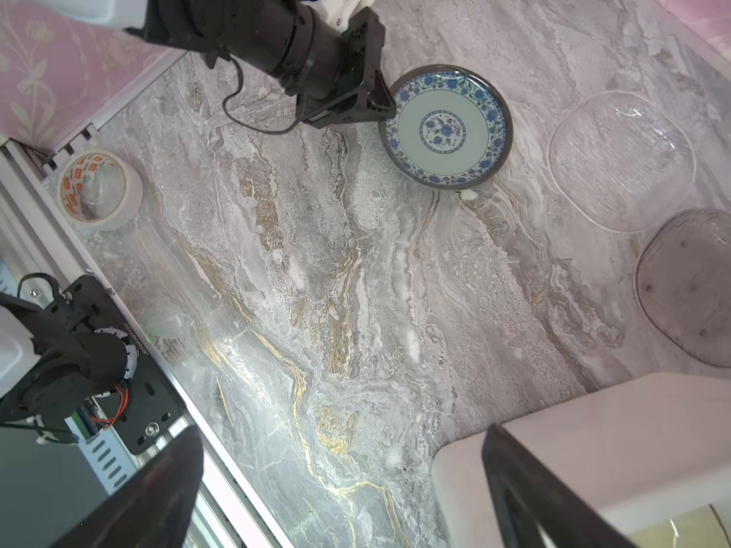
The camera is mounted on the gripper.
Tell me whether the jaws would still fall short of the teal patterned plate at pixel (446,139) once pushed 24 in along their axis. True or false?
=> False
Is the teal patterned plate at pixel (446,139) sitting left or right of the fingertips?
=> Hmm, right.
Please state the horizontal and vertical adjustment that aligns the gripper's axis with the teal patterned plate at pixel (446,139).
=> You'd move 4.8 in right and 2.1 in up.
